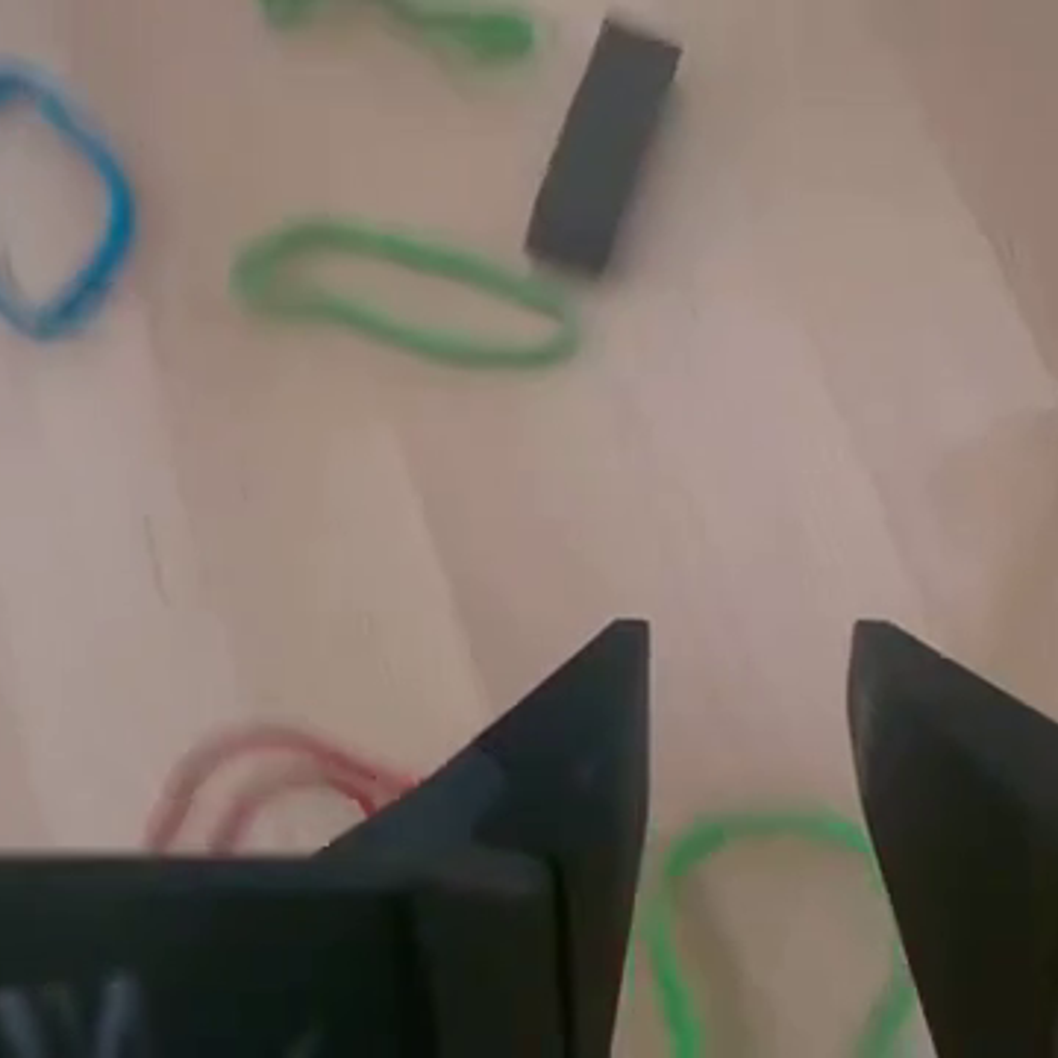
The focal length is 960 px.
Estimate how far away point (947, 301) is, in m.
0.216
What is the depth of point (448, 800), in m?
0.066
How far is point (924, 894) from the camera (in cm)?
8.6
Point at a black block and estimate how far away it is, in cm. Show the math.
Pixel: (601, 145)
Opposite edges: (559, 136), (645, 166)
Size in the image = sqrt((645 - 559)**2 + (166 - 136)**2) = 91 px
Actual size ~ 2.0 cm
Distance = focal length * actual size / size in the image = 960 * 2.0 / 91 = 21.1 cm
